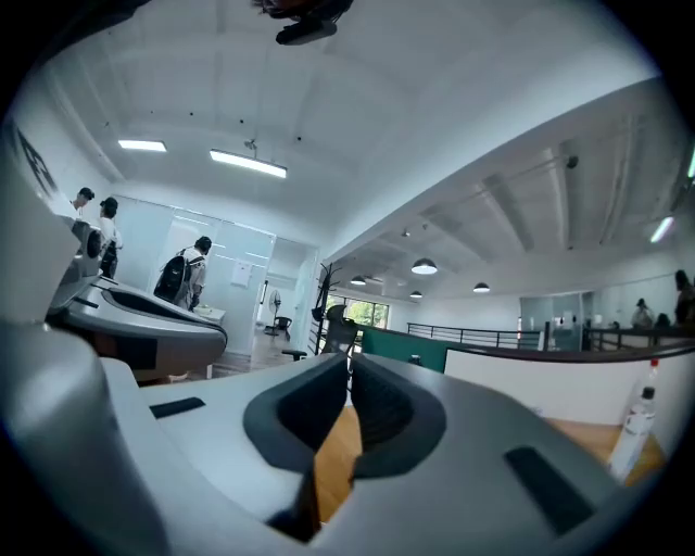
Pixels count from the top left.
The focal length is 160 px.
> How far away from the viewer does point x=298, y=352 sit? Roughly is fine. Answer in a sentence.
It's about 1.4 metres away.
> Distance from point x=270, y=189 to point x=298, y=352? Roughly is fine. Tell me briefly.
Looks like 3.2 metres.
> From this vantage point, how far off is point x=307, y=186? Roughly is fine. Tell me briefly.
3.3 metres, roughly.
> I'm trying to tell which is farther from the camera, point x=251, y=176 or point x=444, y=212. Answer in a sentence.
The more distant is point x=444, y=212.
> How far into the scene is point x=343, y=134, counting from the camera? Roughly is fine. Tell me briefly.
Roughly 2.1 metres.
